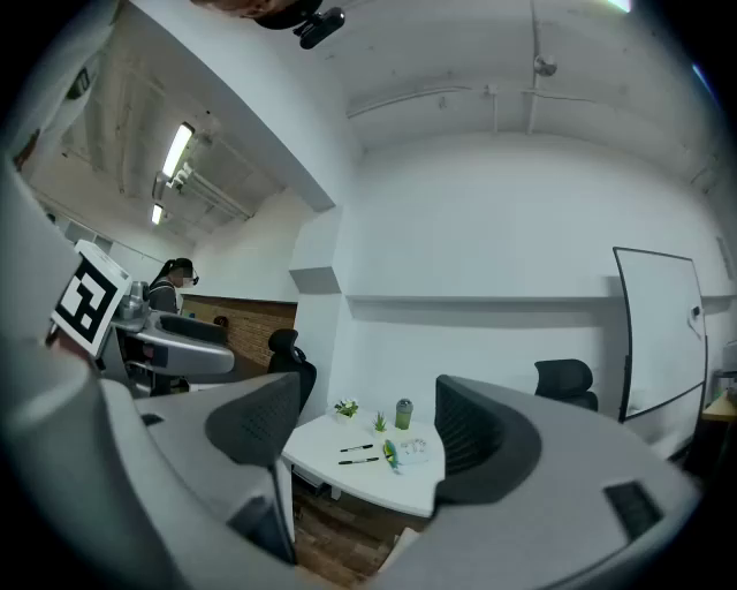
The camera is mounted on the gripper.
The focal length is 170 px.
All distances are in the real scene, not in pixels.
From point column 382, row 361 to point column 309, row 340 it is 524 mm.
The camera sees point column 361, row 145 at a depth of 1569 mm.
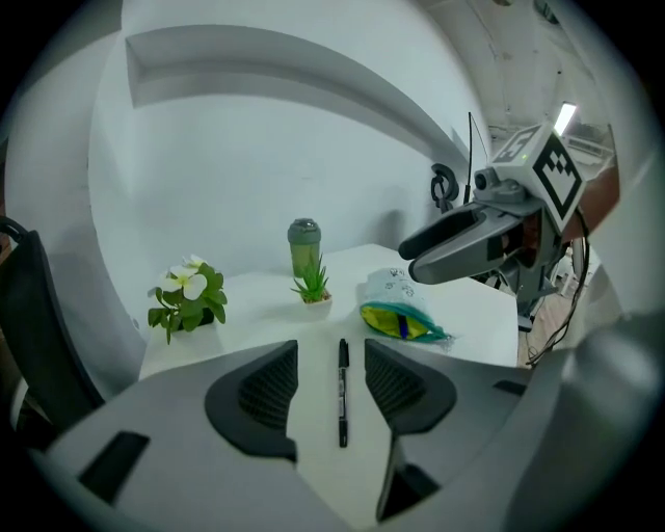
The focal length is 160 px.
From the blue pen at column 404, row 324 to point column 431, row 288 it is 197 mm.
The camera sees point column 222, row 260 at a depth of 462 mm.
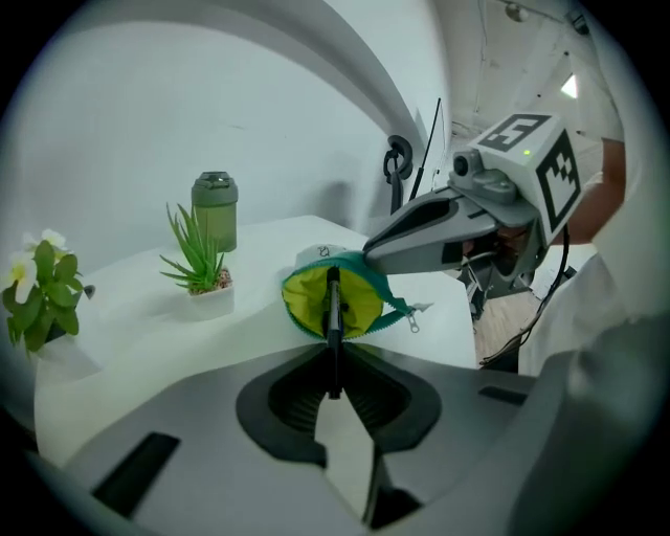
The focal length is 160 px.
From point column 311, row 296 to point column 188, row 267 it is 250 mm.
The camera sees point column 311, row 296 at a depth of 146 mm.
